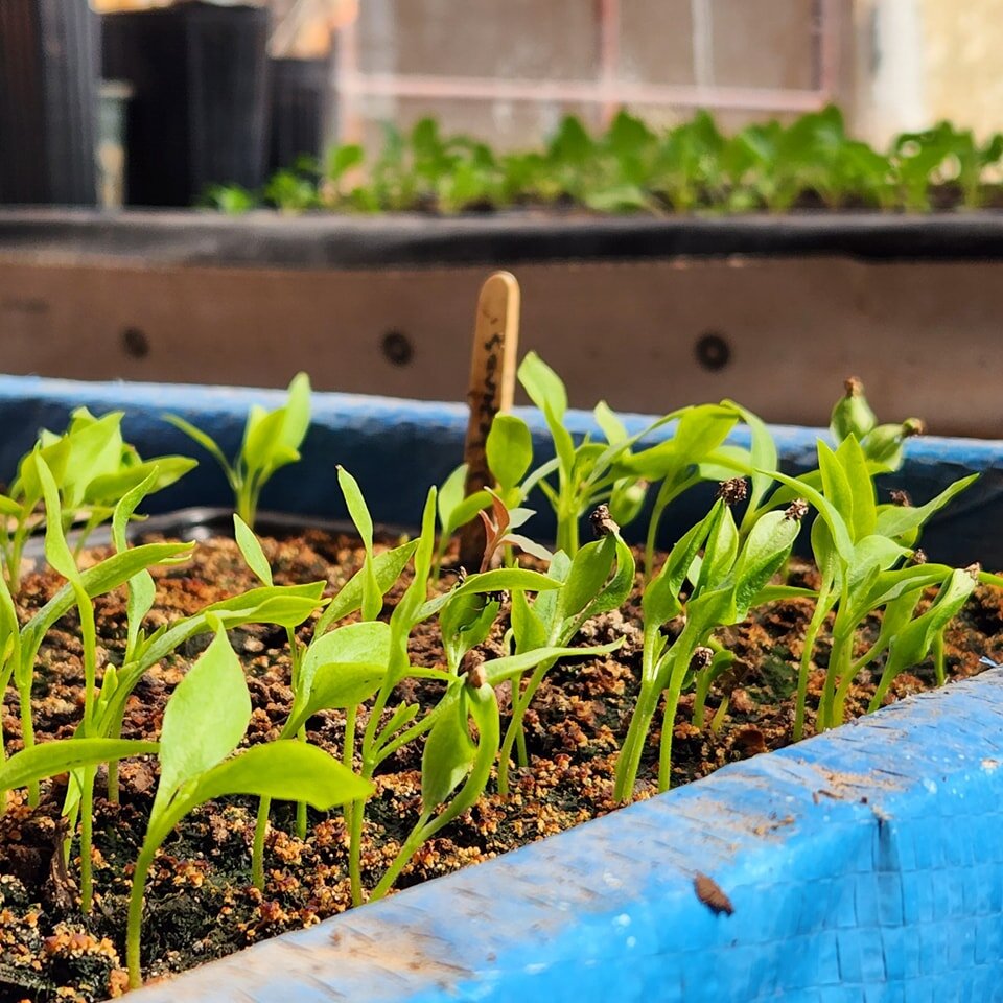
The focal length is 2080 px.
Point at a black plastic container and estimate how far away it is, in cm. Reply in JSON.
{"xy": [299, 110], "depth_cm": 168.6}
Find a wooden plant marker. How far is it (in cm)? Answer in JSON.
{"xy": [489, 391], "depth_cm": 48.5}
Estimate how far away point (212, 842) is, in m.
0.36
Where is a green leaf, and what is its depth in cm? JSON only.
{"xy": [203, 719], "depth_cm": 30.3}
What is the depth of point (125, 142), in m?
1.43
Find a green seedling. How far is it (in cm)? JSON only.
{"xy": [217, 769], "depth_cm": 29.5}
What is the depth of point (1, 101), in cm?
115.8
